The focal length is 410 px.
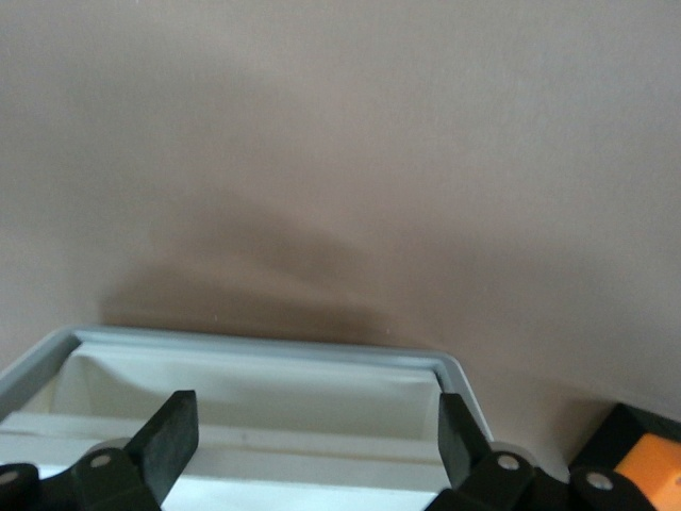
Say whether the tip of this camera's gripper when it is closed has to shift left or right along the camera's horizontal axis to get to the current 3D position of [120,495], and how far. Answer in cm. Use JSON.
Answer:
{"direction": "left", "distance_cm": 3.6}

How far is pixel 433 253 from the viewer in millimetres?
275

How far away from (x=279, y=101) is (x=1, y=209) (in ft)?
0.66

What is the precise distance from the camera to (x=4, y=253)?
28.4cm

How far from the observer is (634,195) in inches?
10.09

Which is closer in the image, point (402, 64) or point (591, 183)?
point (402, 64)

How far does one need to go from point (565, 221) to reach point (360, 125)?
5.72 inches

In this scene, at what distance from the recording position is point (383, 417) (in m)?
0.30

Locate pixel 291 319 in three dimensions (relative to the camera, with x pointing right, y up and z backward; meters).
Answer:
(-0.038, -0.043, -0.296)

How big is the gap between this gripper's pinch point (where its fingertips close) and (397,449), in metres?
0.07

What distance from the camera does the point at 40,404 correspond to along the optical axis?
0.813 ft

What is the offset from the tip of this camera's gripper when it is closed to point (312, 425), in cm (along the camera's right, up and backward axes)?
(-1.3, -5.8, -13.6)

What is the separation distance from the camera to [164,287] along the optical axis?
0.952ft

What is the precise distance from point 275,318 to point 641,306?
0.26 m

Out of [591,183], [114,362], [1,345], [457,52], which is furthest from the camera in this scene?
[1,345]

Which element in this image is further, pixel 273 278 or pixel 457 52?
pixel 273 278

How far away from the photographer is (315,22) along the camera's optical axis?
8.94 inches

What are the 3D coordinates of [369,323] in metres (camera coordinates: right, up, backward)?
(0.018, -0.045, -0.295)

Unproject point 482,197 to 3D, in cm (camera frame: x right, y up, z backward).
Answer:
(8.7, 3.9, -26.0)

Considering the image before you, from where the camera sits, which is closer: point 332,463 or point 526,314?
point 332,463

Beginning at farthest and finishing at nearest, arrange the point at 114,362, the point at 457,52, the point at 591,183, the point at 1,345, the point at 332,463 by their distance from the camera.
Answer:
1. the point at 1,345
2. the point at 114,362
3. the point at 591,183
4. the point at 457,52
5. the point at 332,463

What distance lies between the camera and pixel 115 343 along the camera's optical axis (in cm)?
28.7

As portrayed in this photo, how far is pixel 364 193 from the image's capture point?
0.857 feet

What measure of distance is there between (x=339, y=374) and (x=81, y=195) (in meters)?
0.21

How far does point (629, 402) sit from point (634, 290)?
0.10 meters

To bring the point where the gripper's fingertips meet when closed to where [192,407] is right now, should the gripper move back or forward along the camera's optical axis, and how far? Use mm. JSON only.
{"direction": "back", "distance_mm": 18}

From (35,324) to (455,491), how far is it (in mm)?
333
